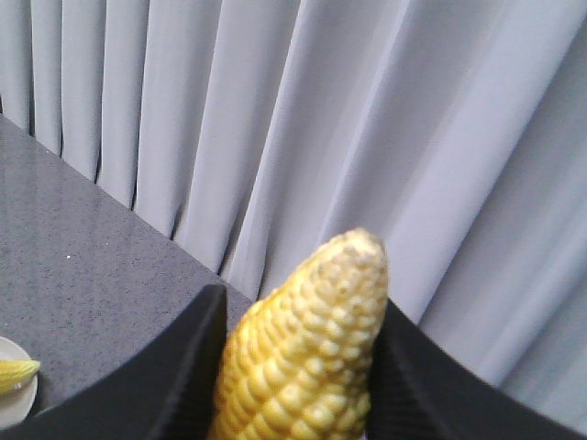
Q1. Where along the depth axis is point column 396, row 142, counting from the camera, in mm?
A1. 568 millimeters

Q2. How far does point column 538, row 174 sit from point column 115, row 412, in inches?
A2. 20.1 inches

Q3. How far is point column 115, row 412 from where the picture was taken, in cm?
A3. 6.3 centimeters

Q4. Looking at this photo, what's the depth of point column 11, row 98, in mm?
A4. 1090 millimeters

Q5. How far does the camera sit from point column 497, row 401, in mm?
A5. 69 millimeters

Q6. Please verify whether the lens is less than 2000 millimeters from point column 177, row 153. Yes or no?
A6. yes

